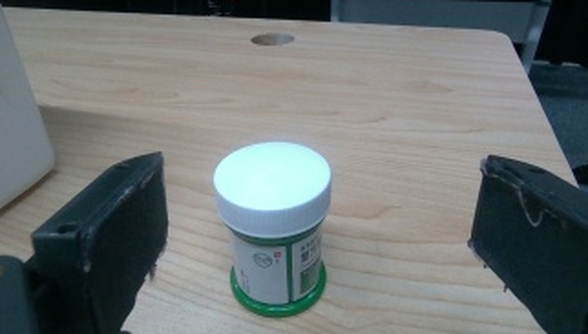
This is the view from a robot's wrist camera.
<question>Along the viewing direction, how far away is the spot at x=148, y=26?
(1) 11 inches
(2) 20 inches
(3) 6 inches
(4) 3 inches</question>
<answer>(2) 20 inches</answer>
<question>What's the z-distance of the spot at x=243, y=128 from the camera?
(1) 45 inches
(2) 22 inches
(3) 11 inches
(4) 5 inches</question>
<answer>(3) 11 inches</answer>
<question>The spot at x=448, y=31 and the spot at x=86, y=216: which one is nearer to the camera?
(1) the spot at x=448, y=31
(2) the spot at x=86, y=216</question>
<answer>(2) the spot at x=86, y=216</answer>
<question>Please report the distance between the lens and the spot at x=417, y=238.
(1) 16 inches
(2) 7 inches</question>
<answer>(2) 7 inches</answer>
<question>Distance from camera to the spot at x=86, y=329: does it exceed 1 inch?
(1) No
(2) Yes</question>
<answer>(2) Yes</answer>
